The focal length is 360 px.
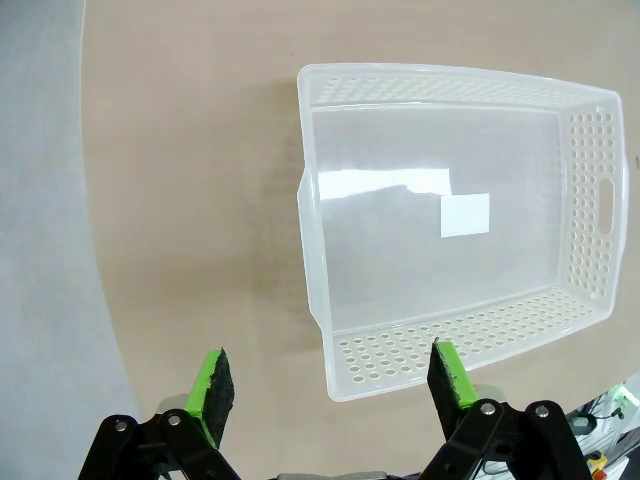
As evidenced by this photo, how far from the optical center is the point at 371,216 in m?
0.28

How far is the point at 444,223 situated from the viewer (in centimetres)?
29.5

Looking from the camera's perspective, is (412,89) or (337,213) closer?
(412,89)

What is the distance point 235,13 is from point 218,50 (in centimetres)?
3.3

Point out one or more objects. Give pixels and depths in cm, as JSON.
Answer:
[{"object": "basket", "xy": [309, 251], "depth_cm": 20.5}]

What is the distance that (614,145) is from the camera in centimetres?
23.8

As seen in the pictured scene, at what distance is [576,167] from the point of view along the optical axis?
29.1cm

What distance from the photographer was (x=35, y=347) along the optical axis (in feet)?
1.52

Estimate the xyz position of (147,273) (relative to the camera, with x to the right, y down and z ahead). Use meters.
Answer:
(-0.137, 0.023, 0.266)

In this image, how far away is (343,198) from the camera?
0.28 meters

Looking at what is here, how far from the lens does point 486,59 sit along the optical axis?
0.27 metres

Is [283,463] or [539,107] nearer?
[539,107]

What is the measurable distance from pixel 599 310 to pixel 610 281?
0.102ft

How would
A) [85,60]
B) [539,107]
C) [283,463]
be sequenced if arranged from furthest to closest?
[283,463], [539,107], [85,60]

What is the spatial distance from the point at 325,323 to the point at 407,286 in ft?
0.37

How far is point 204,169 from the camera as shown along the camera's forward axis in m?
0.26

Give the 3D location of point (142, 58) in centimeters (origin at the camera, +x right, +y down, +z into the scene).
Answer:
(-13.4, -14.2, 22.7)

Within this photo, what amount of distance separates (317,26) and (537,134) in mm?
222
